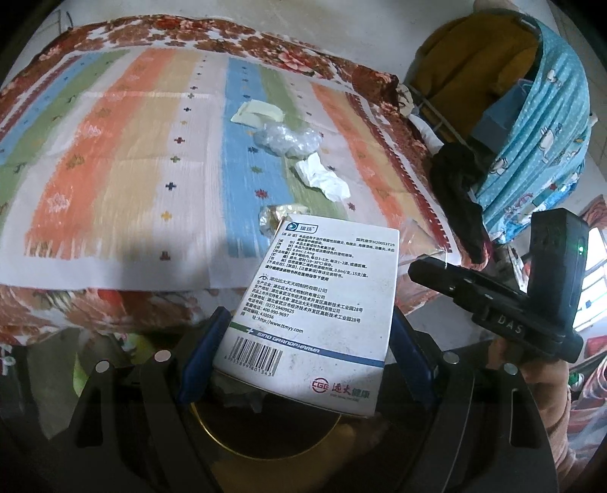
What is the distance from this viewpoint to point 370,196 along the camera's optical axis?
1.710 ft

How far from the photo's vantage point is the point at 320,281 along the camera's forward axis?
0.108 meters

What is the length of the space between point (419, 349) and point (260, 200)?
1.050ft

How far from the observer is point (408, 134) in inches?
37.64

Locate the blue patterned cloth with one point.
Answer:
[546,125]

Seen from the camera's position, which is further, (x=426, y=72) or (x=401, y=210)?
(x=426, y=72)

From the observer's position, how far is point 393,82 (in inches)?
40.60

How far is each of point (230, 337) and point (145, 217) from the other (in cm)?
24.6

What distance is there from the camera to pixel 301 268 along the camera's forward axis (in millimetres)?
114

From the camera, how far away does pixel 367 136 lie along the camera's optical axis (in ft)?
2.345

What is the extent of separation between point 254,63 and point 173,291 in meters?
0.861

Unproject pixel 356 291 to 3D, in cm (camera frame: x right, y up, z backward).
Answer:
(2.3, -1.8, -10.4)

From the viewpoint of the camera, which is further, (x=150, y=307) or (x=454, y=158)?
(x=454, y=158)

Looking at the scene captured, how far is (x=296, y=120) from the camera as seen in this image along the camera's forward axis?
1.774 feet

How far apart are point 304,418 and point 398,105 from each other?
1.418 metres

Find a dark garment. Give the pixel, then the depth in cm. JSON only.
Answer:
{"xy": [459, 193], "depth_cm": 67.2}

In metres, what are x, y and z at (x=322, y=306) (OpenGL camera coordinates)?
(0.007, -0.024, -0.100)

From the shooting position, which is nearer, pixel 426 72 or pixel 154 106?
pixel 154 106

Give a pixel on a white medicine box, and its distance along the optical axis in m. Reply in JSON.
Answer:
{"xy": [319, 303], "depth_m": 0.101}

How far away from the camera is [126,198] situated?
0.793 ft
